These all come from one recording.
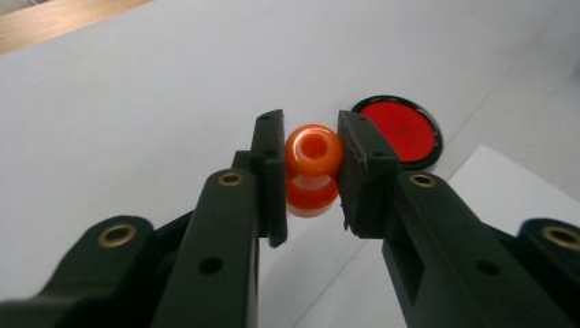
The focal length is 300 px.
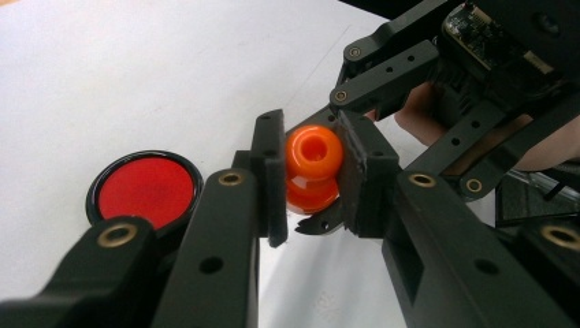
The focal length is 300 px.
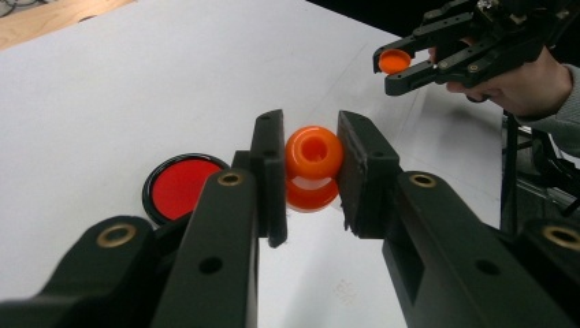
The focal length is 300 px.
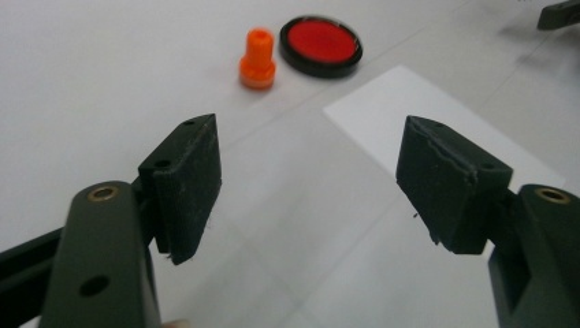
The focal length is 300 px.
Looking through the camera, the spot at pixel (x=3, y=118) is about 167 mm away.
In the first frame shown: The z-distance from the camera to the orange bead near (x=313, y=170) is 101 mm.
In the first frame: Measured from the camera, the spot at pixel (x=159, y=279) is 64 mm away.
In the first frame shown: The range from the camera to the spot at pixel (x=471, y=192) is 201 mm.
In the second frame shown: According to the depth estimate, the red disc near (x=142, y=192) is 187 mm from the camera.
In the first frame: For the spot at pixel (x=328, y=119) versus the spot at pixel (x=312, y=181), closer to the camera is the spot at pixel (x=312, y=181).
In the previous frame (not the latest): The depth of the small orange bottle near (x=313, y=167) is 97 mm.
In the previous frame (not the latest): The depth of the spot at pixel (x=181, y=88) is 304 mm.
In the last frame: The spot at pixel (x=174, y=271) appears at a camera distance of 137 mm.
